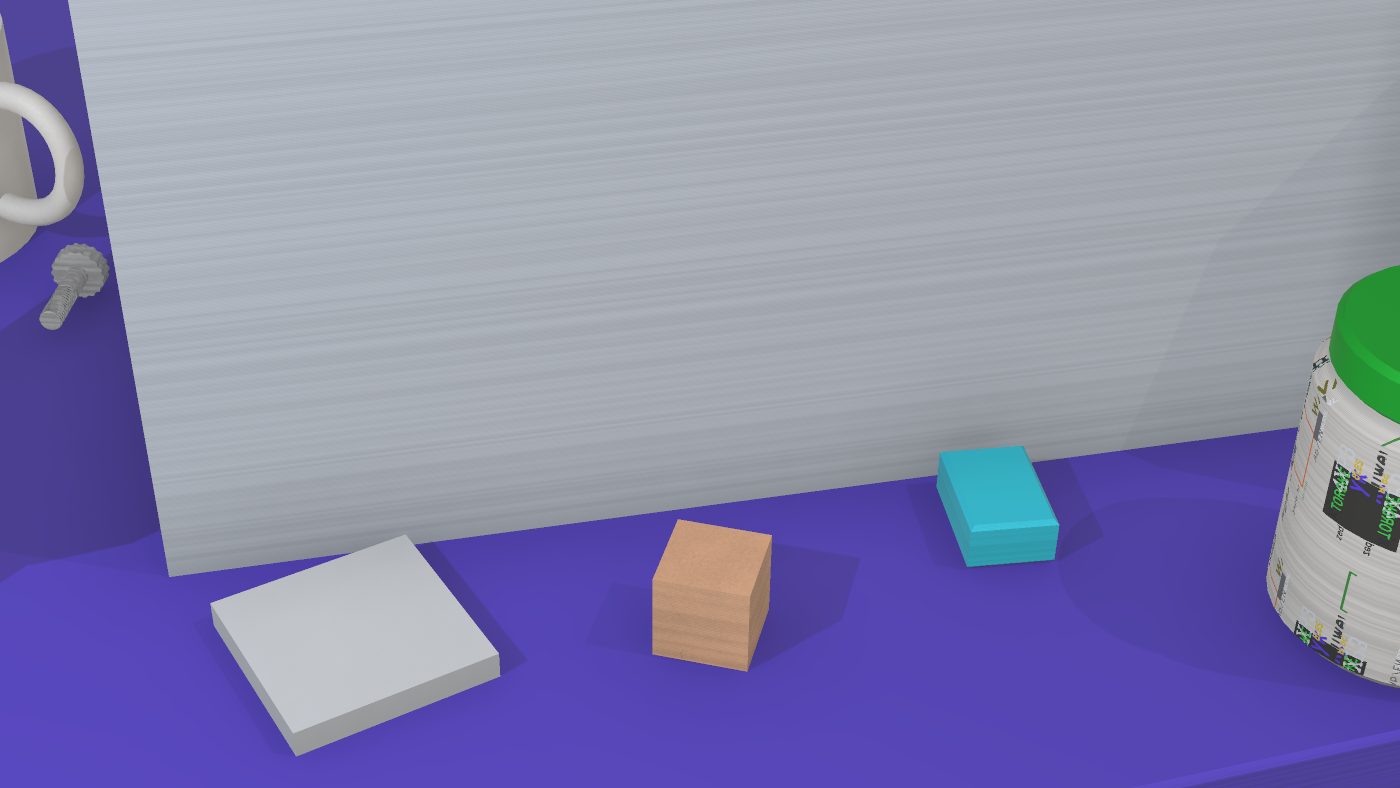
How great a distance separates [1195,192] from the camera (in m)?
0.631

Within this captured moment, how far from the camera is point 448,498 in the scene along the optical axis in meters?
0.633

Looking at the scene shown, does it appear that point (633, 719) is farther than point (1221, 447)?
No

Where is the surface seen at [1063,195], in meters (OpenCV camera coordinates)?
(0.109, -0.059, 0.621)

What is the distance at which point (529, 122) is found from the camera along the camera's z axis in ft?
1.858

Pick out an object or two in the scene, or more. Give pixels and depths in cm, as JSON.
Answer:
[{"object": "bolt", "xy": [73, 281], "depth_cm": 73.8}, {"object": "block", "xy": [997, 506], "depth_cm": 63.3}]

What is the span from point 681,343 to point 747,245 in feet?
0.122

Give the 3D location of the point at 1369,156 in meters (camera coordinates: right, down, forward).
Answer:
(0.206, -0.073, 0.639)

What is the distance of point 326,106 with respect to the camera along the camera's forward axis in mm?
550

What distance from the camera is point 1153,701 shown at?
0.587 metres

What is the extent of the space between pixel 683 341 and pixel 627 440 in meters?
0.038

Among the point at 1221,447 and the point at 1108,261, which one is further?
the point at 1221,447

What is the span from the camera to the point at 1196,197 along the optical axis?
63.3cm

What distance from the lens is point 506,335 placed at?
60.4 centimetres

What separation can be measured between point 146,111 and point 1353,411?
330 mm

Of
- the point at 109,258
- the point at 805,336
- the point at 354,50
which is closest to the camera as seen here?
the point at 354,50

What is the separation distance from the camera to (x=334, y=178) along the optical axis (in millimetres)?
563
